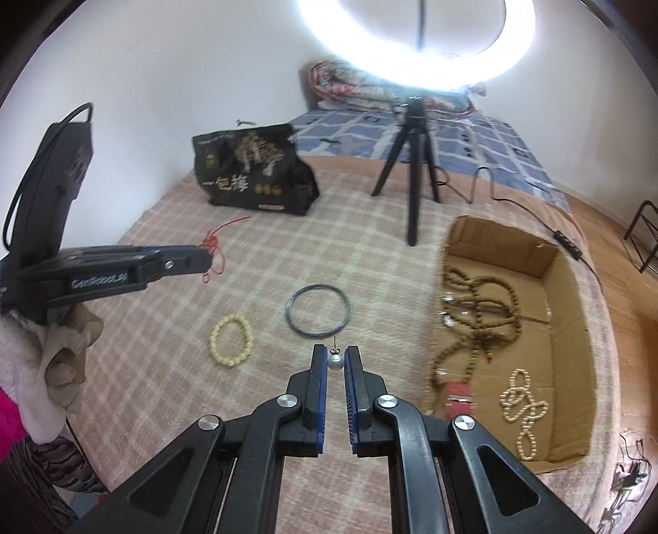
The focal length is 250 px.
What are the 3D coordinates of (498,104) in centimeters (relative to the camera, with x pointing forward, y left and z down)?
(92.7, -96.6, -104.7)

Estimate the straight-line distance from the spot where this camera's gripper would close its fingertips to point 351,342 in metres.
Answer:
0.124

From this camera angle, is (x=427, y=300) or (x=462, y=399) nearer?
(x=462, y=399)

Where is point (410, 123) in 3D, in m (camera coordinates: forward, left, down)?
(0.268, -0.103, -0.210)

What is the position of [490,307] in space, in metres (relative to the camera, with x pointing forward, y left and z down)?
(0.247, -0.182, 0.025)

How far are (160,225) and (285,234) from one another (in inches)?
11.99

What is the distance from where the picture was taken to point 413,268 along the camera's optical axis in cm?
30.4

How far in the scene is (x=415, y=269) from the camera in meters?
0.303

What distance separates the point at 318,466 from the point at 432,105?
3.847 ft

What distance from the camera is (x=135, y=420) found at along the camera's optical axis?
0.652ft

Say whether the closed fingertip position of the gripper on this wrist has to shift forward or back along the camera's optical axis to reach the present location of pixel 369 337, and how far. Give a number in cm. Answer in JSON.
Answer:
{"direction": "forward", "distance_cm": 12.1}

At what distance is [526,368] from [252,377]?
0.944 ft

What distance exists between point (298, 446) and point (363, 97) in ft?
3.856

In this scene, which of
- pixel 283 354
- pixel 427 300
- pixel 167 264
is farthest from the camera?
pixel 427 300

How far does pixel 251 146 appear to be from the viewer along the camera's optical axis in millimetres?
335

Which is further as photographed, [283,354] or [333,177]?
[333,177]

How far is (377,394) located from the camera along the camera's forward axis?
8.5 centimetres

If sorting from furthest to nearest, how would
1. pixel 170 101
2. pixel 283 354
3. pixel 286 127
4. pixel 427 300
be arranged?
pixel 170 101
pixel 286 127
pixel 427 300
pixel 283 354

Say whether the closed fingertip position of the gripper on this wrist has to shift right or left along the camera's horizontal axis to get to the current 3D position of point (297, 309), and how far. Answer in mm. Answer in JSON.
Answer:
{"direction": "left", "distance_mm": 39}

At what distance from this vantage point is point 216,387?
0.746 feet

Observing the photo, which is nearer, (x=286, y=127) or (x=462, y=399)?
(x=462, y=399)

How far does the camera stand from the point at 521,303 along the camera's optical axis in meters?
0.245

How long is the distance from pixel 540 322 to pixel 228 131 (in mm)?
521

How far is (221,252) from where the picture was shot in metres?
0.355

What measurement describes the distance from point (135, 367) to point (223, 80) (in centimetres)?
78.9

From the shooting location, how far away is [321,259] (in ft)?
1.073

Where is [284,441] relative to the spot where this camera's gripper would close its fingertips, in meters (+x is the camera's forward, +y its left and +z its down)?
(-0.065, 0.015, 0.010)
